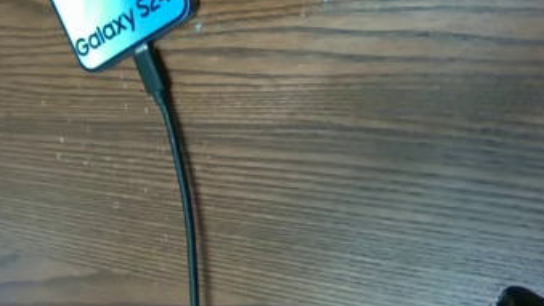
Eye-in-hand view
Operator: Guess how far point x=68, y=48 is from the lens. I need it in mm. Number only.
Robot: 266
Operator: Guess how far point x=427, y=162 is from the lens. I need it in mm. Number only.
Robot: 207
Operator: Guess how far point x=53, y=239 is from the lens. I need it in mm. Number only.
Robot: 314
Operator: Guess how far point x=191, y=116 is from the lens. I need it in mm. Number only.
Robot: 246
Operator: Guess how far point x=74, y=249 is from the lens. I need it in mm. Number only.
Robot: 309
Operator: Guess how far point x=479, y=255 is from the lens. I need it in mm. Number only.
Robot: 210
